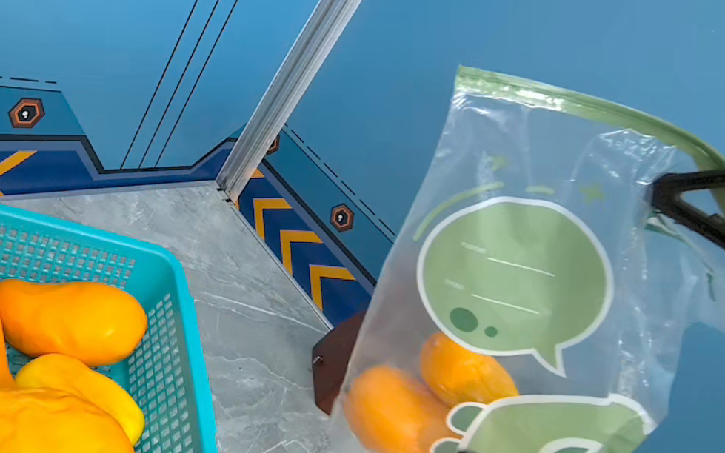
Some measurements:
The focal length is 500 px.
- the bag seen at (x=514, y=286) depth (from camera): 36.6cm.
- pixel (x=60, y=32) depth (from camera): 48.1cm.
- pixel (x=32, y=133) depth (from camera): 53.6cm.
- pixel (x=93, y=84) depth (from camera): 56.3cm.
